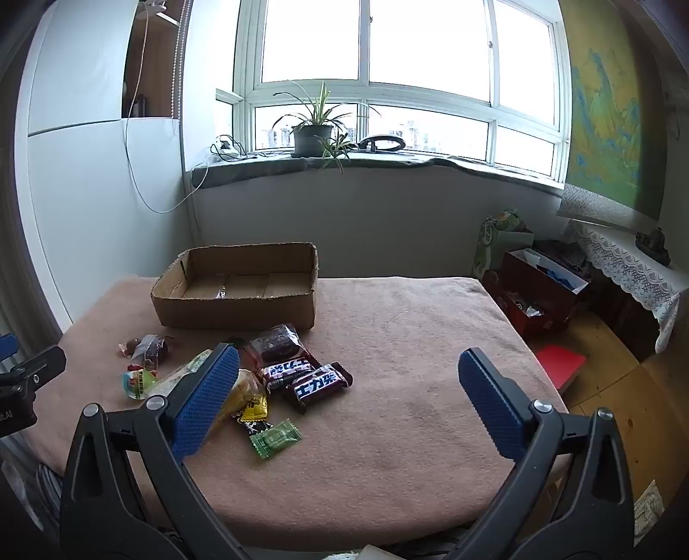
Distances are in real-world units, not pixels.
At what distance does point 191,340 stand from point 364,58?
1672 millimetres

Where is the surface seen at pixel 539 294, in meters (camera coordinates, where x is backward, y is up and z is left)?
(-0.677, -0.069, -0.612)

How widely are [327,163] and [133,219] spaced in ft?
2.006

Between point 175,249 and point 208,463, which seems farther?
point 175,249

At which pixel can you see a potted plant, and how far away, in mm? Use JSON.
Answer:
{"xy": [311, 129], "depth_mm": 790}

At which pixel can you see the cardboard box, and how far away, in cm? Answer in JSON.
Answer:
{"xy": [234, 308], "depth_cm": 33.1}

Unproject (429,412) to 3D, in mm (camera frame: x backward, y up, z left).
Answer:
(-246, -149, -89)

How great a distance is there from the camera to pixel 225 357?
0.096m

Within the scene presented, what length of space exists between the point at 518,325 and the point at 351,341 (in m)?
0.634

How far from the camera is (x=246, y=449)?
200 millimetres

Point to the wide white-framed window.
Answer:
[374,82]

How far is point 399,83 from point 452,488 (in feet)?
5.891

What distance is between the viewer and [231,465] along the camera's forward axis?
18.3cm

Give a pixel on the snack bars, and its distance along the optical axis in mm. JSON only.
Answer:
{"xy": [308, 379], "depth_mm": 265}

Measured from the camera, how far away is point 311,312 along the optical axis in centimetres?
35.4

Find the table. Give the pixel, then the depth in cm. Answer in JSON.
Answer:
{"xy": [409, 409], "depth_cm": 25.2}

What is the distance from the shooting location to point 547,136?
54.89 inches

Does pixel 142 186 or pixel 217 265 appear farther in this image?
pixel 142 186

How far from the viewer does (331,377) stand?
0.900 ft

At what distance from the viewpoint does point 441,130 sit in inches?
56.99

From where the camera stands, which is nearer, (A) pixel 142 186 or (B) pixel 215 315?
(B) pixel 215 315

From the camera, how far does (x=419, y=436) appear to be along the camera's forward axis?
0.724 feet
